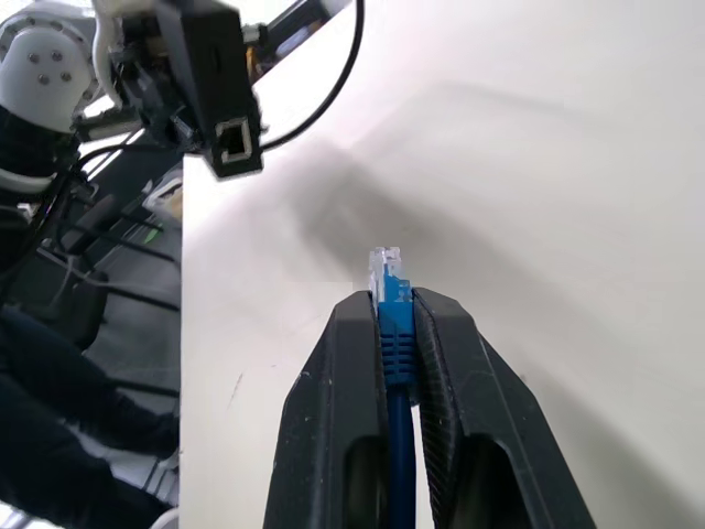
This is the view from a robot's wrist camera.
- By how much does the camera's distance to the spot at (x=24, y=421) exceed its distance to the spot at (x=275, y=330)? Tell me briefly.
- Close to 56.3 centimetres.
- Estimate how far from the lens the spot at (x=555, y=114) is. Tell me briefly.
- The spot at (x=555, y=114) sits about 23.1 centimetres away.
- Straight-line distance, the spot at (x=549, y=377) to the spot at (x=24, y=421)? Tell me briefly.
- Roughly 98.3 centimetres.
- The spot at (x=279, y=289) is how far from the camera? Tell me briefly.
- About 27.4 centimetres from the camera.
